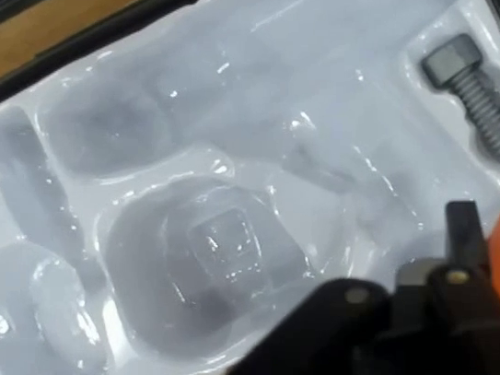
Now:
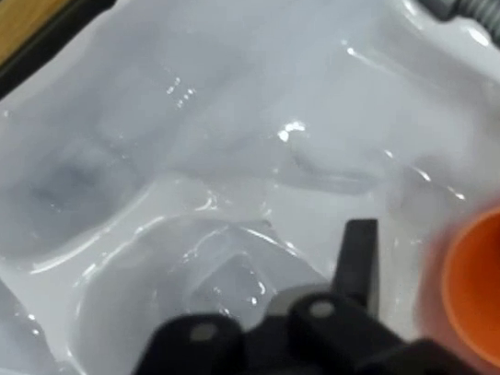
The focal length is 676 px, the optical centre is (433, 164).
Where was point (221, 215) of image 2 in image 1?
[234, 181]
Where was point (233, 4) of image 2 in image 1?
[283, 18]
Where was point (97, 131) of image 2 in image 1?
[153, 86]
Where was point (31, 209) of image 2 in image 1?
[92, 135]
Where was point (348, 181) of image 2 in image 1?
[333, 177]
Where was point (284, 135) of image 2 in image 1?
[294, 124]
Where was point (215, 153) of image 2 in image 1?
[238, 126]
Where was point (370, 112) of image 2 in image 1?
[364, 129]
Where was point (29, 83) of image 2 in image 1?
[117, 44]
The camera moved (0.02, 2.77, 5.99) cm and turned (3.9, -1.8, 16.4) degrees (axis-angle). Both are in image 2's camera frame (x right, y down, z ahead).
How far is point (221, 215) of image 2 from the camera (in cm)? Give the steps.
Match in image 1: (234, 181)
Lens distortion: small
Corrected for the turn = (234, 181) rotated by (-3.9, 1.8, -16.4) degrees = (275, 279)
Parallax in y = 279 - 215 = 64 px
Pixels from centre = 279 - 164 = 115 px
Depth = (focal length * move down - pixels from centre * move ahead) / parallax = (676 * 2.77 - 115 * 5.99) / 64 = (1872.52 - 688.85) / 64 = 1183.67 / 64 = 18.5 cm
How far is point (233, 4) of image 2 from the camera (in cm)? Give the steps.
Match in image 1: (283, 18)
Lens distortion: small
Corrected for the turn = (283, 18) rotated by (-3.9, 1.8, -16.4) degrees = (278, 110)
Parallax in y = 110 - 4 = 106 px
Pixels from centre = 110 - 164 = -54 px
Depth = (focal length * move down - pixels from centre * move ahead) / parallax = (676 * 2.77 - (-54) * 5.99) / 106 = (1872.52 - (-323.46)) / 106 = 2195.98 / 106 = 20.7 cm
